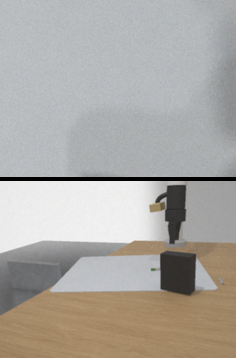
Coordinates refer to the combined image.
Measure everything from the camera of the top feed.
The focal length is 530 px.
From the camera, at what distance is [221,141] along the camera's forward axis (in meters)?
0.174

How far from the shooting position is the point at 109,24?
0.165 meters

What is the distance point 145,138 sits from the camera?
17.1cm

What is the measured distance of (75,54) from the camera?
0.165 metres

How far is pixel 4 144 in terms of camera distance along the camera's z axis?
16.6 centimetres

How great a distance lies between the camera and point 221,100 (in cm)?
17.2

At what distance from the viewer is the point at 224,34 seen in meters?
0.170
